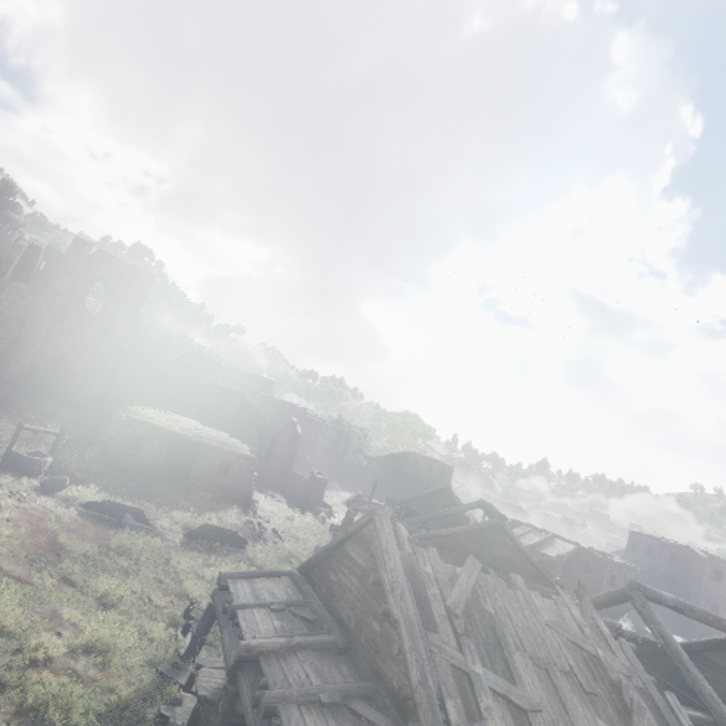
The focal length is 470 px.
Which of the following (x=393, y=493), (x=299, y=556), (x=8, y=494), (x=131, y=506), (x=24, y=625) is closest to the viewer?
(x=24, y=625)

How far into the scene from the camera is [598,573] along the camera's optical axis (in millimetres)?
40939

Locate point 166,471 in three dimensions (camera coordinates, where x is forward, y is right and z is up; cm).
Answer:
(2797, -1192, -646)

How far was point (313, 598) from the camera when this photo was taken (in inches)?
556

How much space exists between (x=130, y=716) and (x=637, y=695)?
12124 millimetres

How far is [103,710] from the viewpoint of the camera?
1127cm

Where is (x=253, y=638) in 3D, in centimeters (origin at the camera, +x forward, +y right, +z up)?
(1162, -269, -658)

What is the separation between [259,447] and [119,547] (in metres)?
20.2

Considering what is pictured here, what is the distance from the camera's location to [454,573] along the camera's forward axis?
500 inches

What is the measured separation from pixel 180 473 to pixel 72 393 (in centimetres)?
1063

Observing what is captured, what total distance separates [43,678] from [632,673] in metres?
14.4

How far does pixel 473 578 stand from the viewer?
12768 millimetres

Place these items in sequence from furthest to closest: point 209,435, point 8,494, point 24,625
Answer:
point 209,435 → point 8,494 → point 24,625

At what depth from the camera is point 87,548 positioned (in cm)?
1761

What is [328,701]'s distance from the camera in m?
9.55

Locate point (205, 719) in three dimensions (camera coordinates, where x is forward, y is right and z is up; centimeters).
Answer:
(1242, -411, -906)

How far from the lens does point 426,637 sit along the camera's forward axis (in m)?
10.5

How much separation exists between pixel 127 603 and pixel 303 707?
389 inches

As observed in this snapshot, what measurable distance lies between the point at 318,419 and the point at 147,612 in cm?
5031

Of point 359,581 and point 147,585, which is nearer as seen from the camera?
point 359,581

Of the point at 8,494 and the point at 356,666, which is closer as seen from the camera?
the point at 356,666

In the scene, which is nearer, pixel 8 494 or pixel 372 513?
pixel 372 513

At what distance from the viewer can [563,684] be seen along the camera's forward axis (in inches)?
449
